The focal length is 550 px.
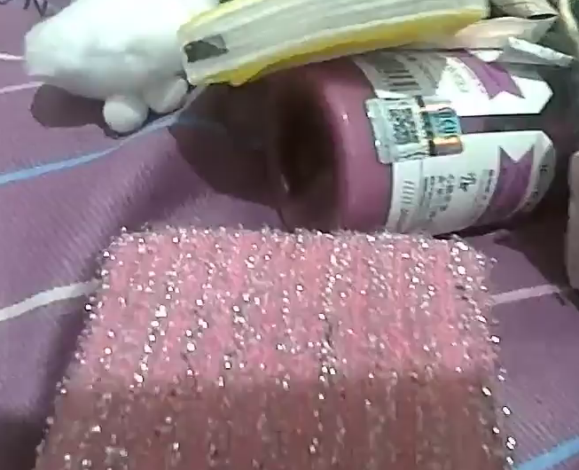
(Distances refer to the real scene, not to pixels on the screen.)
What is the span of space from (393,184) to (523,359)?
0.051 m

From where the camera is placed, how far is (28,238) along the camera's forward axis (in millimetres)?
111

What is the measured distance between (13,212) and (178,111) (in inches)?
1.93

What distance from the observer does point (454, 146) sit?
0.398 feet

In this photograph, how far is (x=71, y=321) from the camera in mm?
101

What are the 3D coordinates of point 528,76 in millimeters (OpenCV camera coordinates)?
(64, -47, 137)

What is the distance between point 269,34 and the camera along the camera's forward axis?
0.107 metres

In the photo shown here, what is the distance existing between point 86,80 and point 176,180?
3.4cm

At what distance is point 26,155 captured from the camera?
12.8 centimetres

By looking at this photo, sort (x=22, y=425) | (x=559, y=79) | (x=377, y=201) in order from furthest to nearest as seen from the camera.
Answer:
(x=559, y=79) > (x=377, y=201) > (x=22, y=425)

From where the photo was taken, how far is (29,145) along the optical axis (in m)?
0.130

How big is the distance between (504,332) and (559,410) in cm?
2.3

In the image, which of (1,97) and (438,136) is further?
(1,97)

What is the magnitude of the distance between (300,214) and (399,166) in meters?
0.028

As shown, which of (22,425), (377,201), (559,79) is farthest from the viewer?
(559,79)

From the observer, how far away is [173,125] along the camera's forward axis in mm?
138

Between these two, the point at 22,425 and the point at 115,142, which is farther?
the point at 115,142

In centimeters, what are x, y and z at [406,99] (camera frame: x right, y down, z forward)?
(2.6, -3.2, 12.0)

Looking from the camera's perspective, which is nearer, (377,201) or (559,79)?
(377,201)

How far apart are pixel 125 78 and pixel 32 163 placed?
0.031m

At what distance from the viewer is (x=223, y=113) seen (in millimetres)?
143

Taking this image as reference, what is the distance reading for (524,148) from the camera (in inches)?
5.04

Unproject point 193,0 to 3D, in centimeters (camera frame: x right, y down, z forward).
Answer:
(-2.4, -6.3, 13.3)
